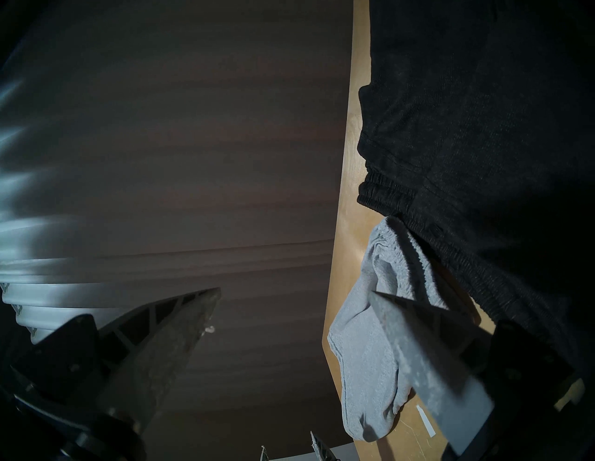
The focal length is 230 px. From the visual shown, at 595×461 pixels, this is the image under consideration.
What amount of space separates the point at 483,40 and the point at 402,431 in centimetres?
45.5

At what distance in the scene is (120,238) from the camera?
941 mm

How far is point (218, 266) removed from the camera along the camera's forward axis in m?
1.097

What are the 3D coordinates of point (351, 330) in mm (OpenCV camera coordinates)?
(116, 206, 449)

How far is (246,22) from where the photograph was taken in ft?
2.116

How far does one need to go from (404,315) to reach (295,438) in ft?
7.462

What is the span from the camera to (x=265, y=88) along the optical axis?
772 mm

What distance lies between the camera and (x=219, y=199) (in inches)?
37.18

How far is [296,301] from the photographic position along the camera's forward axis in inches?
50.97

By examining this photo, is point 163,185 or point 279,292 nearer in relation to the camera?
point 163,185

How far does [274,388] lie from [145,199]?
5.603ft

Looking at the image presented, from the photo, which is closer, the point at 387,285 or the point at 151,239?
the point at 387,285

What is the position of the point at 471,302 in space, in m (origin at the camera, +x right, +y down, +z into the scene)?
(0.154, 0.064, 0.175)

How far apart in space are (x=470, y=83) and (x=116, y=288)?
1.451 meters

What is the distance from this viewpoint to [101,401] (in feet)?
0.142

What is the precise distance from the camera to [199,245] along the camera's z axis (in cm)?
102.9

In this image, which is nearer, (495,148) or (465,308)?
(495,148)
